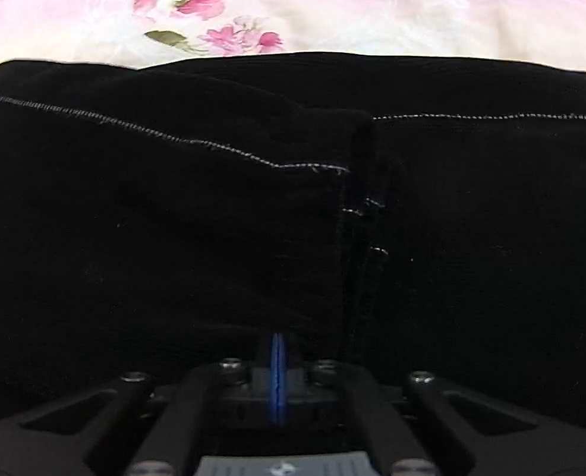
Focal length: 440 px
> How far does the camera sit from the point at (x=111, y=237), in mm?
I'd estimate 150 millimeters.
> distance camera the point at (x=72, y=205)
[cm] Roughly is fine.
It's 16 centimeters away.
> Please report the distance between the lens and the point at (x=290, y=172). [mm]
The depth is 142 millimeters.
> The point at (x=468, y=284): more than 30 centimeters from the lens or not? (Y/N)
N.
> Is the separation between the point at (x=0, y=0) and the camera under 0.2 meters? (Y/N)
N.
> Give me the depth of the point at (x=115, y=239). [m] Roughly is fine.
Estimated at 0.15 meters.
